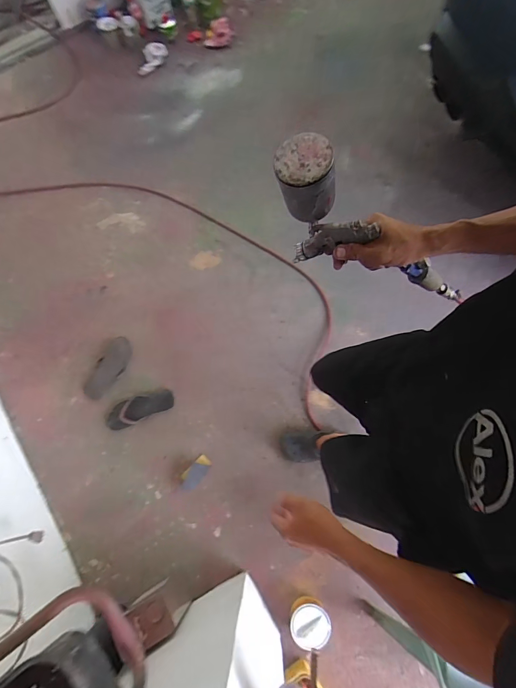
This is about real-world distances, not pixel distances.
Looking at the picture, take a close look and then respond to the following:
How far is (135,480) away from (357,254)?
121.5 cm

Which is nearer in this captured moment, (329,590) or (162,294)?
(329,590)

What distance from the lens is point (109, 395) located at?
1.459 metres

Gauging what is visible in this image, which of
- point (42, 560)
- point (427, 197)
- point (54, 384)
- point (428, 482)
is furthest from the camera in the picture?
point (427, 197)

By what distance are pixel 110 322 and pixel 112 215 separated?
56.9 cm

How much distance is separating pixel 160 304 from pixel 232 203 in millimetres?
565

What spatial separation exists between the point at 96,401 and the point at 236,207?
3.377 feet

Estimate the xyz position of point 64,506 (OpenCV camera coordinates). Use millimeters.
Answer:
(-721, 607, 1355)

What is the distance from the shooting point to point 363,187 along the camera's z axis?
183.6 cm

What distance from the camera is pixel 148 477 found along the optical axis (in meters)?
1.373

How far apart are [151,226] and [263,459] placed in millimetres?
1178

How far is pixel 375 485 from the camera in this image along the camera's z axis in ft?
2.062

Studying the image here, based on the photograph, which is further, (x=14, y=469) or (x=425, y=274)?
(x=14, y=469)

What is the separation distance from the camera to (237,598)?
1.078 m

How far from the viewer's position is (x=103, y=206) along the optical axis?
1749 millimetres

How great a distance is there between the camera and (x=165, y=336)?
153.9cm

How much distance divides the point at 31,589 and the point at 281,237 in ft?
5.114

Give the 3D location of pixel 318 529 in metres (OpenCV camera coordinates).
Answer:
(0.092, 0.283, 0.553)

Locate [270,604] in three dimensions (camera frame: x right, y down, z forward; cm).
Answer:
(4.5, 92.1, 128.5)

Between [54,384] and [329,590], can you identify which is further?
[54,384]

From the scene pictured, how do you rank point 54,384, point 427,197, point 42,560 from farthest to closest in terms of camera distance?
point 427,197 → point 54,384 → point 42,560

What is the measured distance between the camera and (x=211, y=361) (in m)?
1.536

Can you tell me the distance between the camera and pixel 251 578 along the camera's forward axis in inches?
50.65
